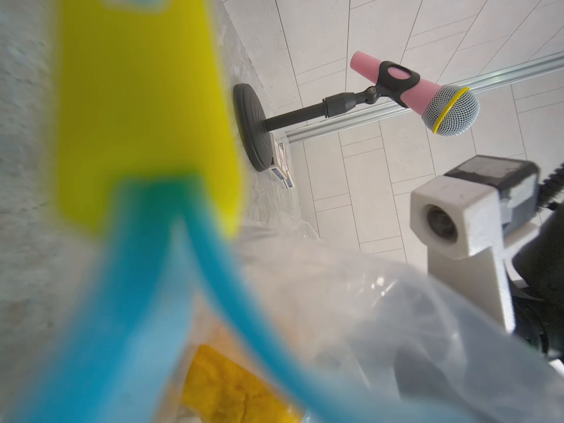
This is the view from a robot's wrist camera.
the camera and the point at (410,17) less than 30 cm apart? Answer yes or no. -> No.
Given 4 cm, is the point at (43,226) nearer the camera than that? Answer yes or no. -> No.
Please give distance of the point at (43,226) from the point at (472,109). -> 37 cm.
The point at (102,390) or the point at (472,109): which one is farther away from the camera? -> The point at (472,109).
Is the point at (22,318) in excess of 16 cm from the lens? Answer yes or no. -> No.
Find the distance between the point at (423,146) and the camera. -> 72 cm.
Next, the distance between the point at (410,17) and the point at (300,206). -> 50 cm.
